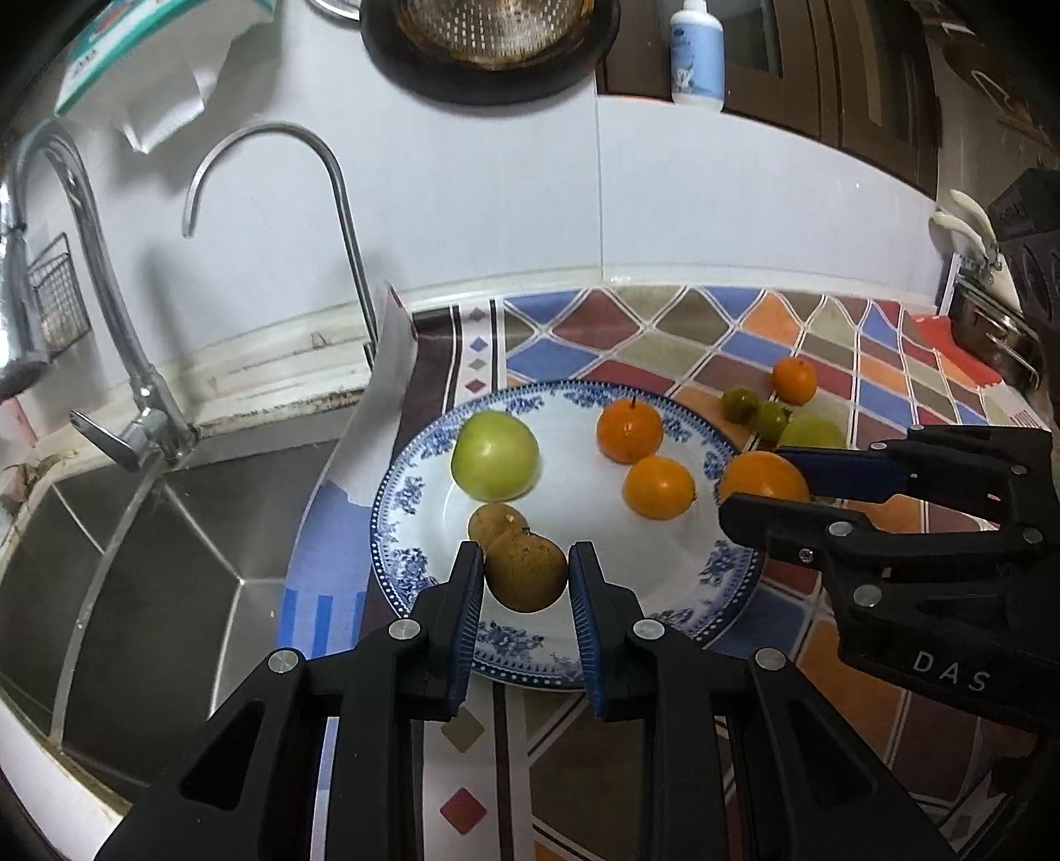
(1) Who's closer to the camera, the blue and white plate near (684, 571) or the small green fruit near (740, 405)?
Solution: the blue and white plate
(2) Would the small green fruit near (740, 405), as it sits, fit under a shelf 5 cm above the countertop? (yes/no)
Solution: yes
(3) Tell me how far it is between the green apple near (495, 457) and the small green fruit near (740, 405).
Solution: 18.2 cm
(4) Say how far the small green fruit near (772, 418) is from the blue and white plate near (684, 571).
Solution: 13.7 cm
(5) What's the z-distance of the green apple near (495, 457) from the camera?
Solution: 20.6 cm
